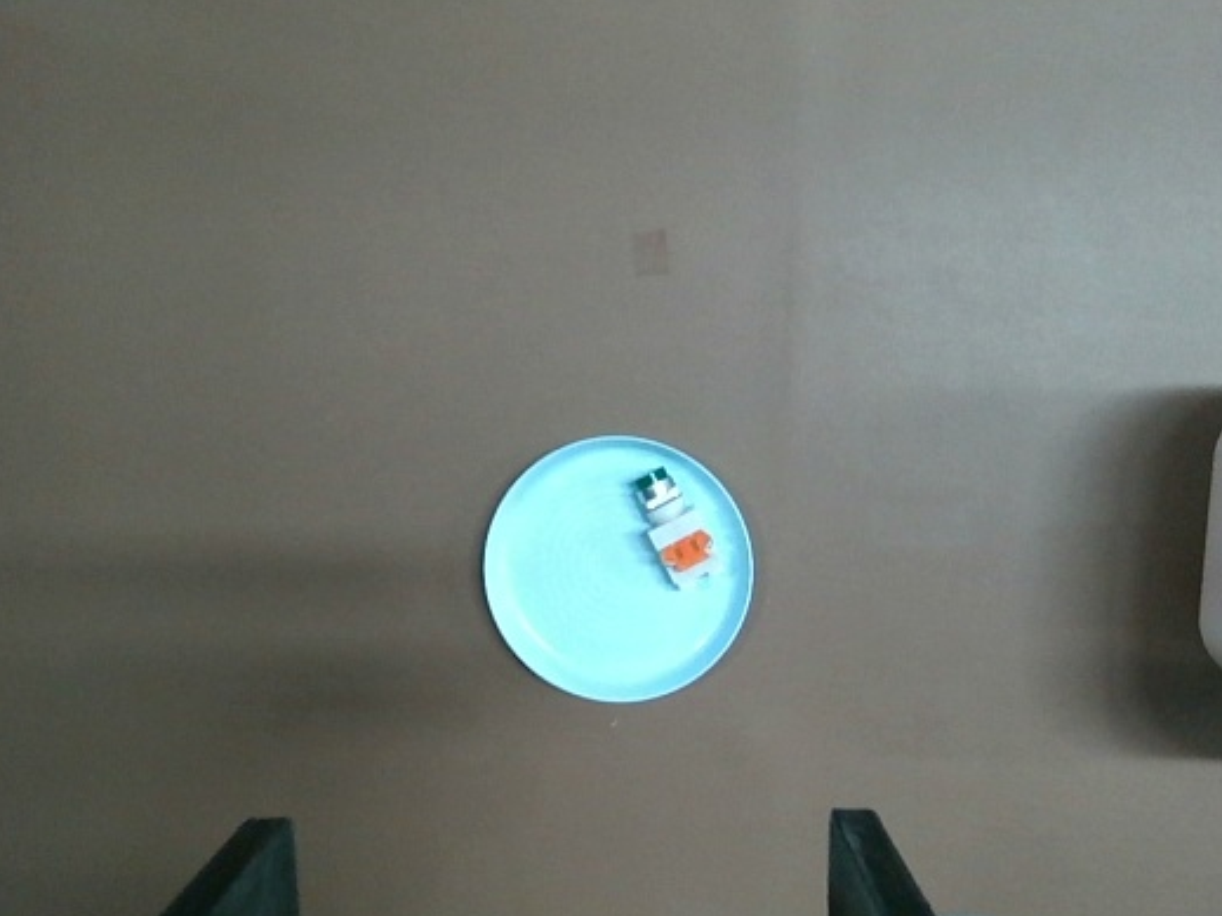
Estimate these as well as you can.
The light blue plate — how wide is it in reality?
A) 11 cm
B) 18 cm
B
